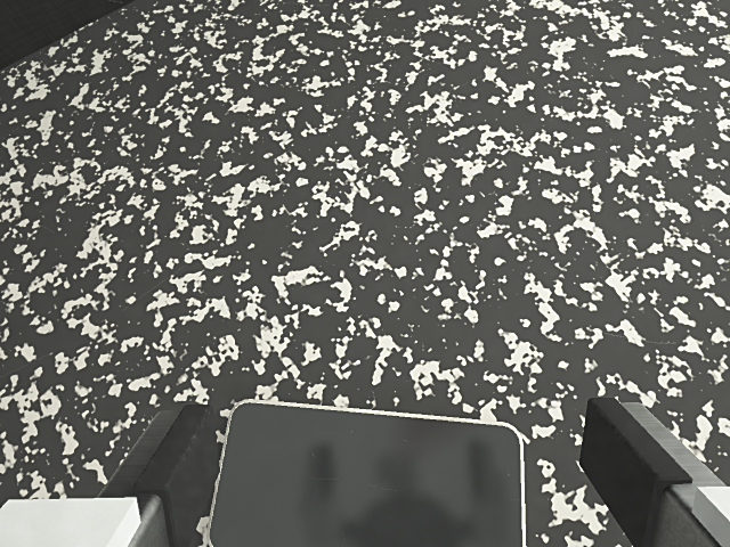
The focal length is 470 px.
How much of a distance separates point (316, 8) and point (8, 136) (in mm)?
240

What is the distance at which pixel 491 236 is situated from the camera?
282 millimetres

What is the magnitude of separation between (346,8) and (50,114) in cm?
22.9

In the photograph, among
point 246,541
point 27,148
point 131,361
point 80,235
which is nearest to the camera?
point 246,541

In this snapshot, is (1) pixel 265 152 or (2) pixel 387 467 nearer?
(2) pixel 387 467

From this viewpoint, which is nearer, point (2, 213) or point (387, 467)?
point (387, 467)

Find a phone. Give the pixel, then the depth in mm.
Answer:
[365,480], 229 mm

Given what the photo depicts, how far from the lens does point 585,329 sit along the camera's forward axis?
258mm

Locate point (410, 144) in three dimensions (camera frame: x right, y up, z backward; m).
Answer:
(0.029, 0.085, -0.310)

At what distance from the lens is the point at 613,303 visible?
0.860 feet

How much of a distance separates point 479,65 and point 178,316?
0.26 m

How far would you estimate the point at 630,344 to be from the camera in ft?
0.83

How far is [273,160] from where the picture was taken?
0.31 meters

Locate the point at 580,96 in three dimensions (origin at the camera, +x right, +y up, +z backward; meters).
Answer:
(0.143, 0.118, -0.316)

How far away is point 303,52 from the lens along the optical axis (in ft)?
1.14

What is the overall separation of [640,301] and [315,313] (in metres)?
0.18

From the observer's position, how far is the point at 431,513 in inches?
8.73

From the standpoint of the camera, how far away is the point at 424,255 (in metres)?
0.28
